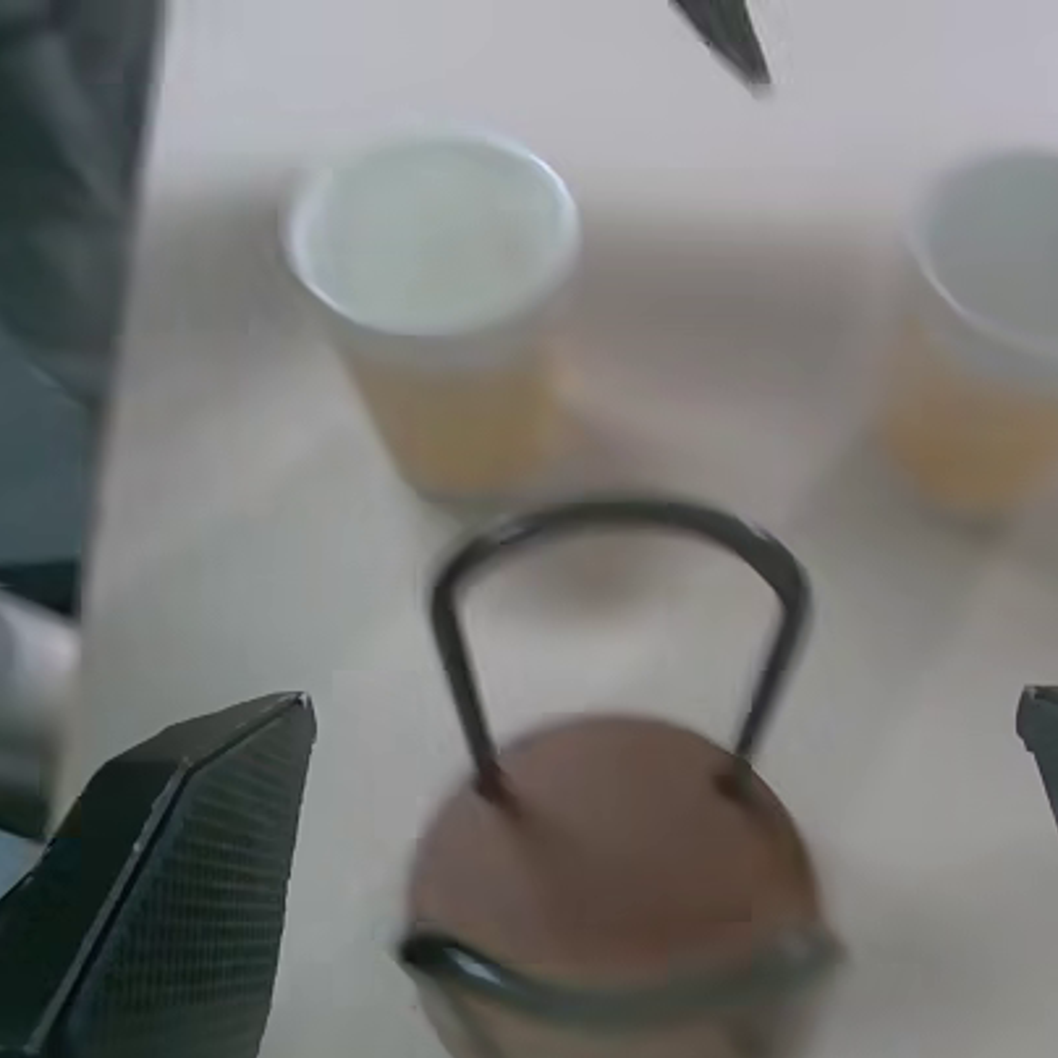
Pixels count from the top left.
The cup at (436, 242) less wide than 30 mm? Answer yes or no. no
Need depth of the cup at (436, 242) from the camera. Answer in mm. 288
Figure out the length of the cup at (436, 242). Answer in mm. 102
